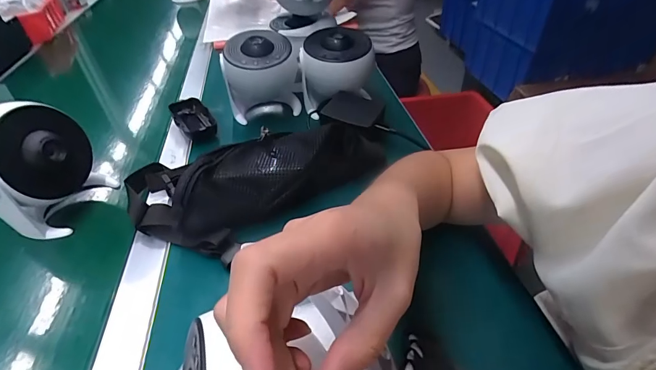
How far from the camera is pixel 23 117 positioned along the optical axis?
39.2cm

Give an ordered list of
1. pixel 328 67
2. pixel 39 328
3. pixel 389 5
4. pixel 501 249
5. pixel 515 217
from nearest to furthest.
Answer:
pixel 515 217, pixel 39 328, pixel 501 249, pixel 328 67, pixel 389 5

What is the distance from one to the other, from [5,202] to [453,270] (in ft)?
1.57

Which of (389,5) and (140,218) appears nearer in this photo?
(140,218)

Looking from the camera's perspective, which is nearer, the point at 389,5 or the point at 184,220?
the point at 184,220

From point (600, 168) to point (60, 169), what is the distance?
1.688 feet

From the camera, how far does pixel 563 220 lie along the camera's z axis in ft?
0.80

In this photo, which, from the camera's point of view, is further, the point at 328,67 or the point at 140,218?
the point at 328,67

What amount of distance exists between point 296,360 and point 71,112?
145.7 centimetres

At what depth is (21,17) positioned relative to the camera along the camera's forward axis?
0.87m

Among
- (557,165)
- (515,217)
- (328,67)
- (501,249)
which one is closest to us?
(557,165)

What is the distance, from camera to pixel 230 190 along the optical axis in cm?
39.4

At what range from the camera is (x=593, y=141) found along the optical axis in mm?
236

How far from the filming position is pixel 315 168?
1.362ft

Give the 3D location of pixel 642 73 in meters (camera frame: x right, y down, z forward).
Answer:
(1.476, -0.520, 1.684)

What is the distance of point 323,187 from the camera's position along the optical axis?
43.2 centimetres

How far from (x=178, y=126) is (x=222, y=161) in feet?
0.65

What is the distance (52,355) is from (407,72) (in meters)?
1.26

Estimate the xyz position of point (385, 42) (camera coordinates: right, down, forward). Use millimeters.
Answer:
(182, -448, 1129)

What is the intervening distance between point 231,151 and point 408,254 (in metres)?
0.31

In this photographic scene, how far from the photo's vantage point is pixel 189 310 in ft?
1.11

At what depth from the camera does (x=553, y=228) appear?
0.816ft

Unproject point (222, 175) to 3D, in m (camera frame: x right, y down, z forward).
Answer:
(-0.117, -0.011, 0.399)
